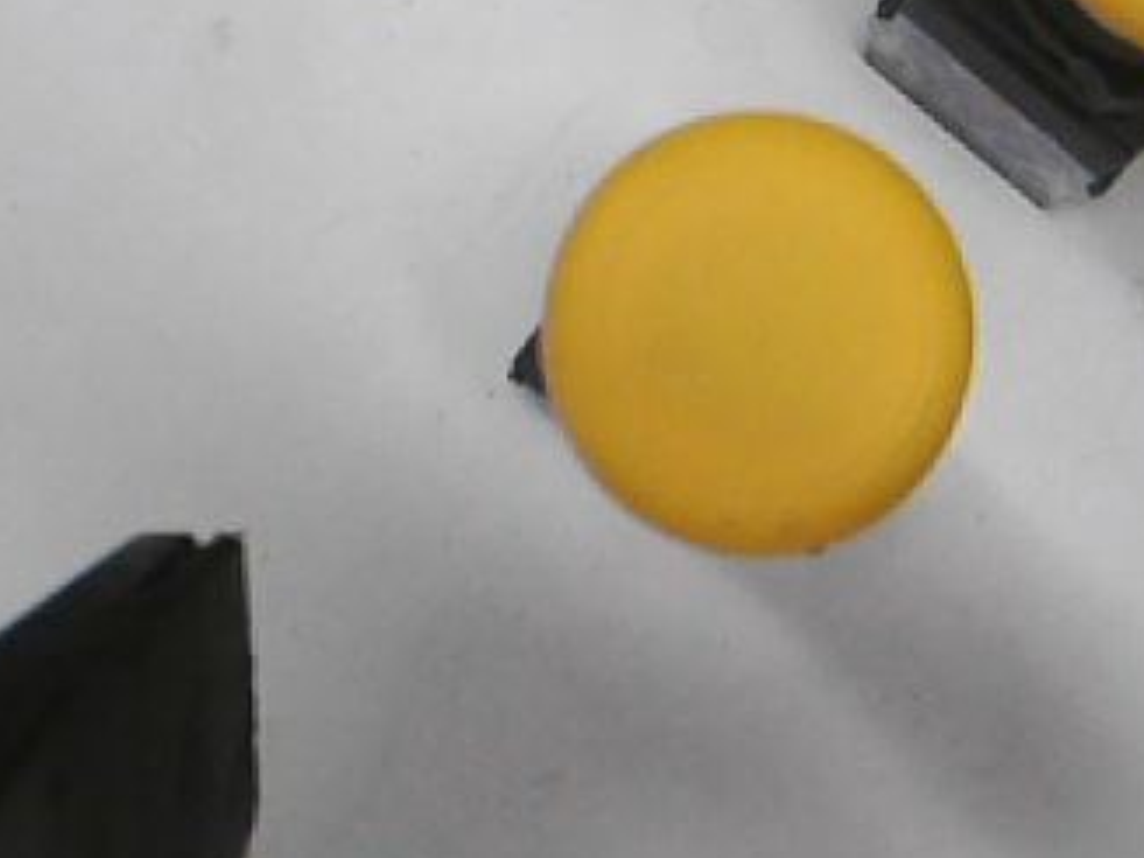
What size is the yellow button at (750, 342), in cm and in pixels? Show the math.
Real size ≈ 3.8 cm
Edge pixels: (607, 485), (912, 181)
Apparent size = sqrt((912 - 607)^2 + (485 - 181)^2) = 431 px
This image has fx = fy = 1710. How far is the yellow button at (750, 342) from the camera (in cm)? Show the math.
Distance = focal length * real size / apparent size = 1710 * 3.8 / 431 = 15.1 cm
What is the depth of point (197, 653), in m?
0.105
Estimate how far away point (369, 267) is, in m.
0.219
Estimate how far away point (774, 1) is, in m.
0.231
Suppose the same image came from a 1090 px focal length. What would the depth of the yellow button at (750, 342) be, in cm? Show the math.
Distance = focal length * real size / apparent size = 1090 * 3.8 / 431 = 9.6 cm
